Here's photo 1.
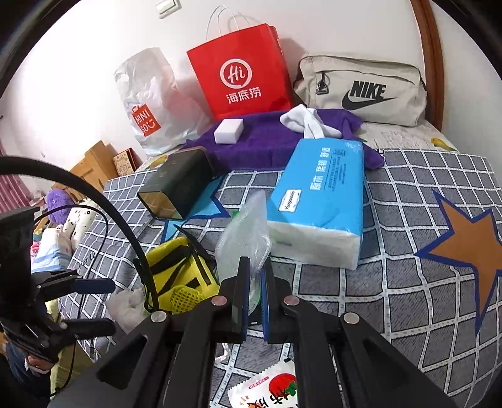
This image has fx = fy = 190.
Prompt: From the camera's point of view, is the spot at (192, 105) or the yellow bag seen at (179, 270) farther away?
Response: the spot at (192, 105)

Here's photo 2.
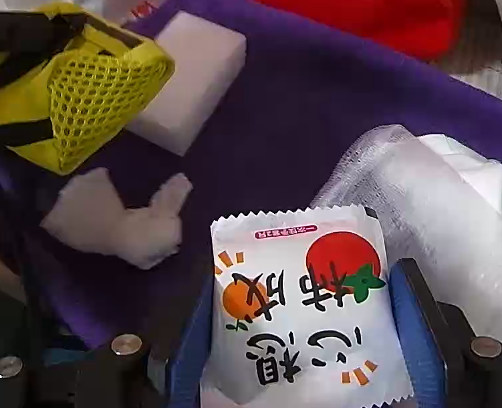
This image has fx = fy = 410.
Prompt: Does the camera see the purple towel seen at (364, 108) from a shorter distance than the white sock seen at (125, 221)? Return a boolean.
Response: false

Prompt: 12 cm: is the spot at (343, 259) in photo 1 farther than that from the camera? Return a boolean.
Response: true

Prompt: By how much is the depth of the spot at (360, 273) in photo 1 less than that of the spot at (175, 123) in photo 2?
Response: 6.2 cm

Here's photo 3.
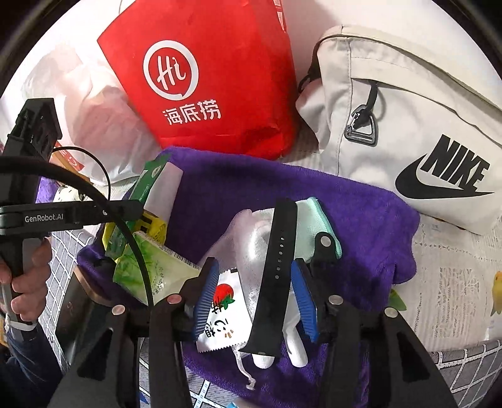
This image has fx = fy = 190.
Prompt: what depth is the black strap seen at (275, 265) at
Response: 13.3 cm

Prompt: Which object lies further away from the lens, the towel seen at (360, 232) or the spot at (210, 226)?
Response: the spot at (210, 226)

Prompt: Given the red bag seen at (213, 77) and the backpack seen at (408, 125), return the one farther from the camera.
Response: the red bag

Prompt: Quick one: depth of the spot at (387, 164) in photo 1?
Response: 24.0 cm

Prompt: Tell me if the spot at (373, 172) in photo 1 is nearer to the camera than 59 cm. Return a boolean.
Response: true

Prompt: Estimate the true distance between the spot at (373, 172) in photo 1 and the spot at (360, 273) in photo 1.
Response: 16.2 cm

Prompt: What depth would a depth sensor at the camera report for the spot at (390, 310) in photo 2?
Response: 10.7 cm

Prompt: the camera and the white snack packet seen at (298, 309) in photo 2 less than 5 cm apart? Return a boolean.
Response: false

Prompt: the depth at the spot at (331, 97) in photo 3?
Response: 16.3 cm

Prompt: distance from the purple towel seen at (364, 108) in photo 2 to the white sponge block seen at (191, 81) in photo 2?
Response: 10.3 cm

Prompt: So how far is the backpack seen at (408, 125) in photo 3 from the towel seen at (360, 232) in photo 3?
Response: 11.1 cm

